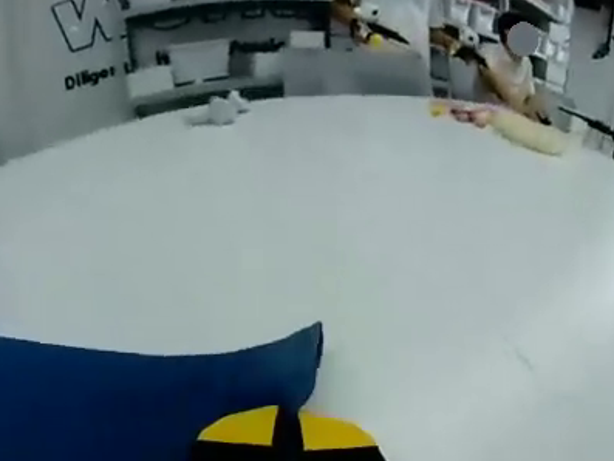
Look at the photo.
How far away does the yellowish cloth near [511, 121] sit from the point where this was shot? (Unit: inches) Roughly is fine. About 33 in from the camera.
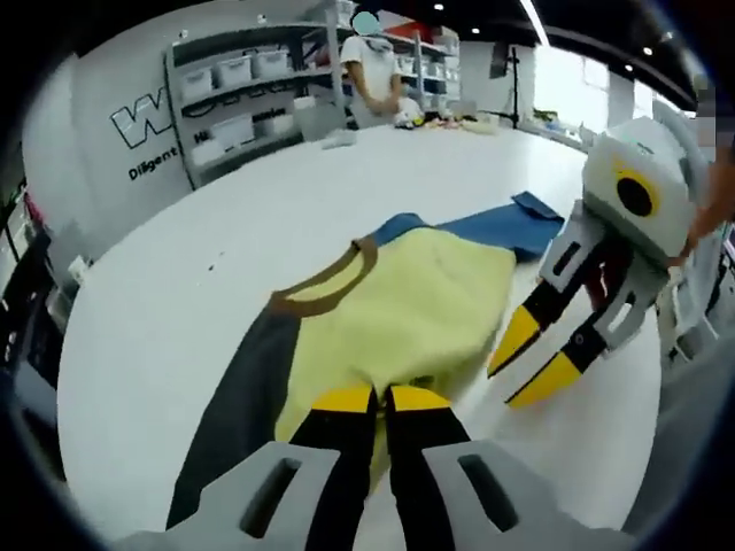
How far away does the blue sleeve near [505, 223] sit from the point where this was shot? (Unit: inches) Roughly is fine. About 13 in from the camera.
